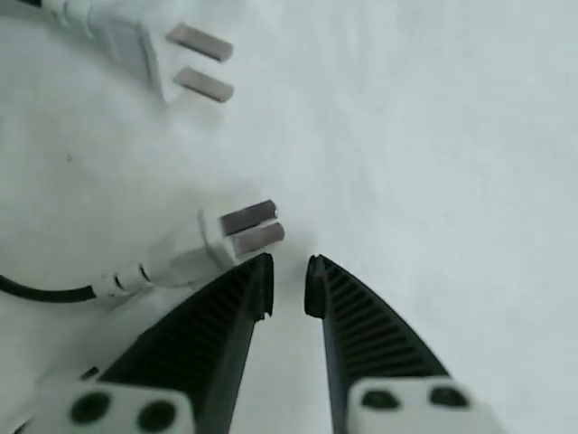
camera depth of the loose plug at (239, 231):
12.9 centimeters.
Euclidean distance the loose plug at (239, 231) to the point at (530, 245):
10.0 centimeters.
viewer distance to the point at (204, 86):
12.6 centimeters.
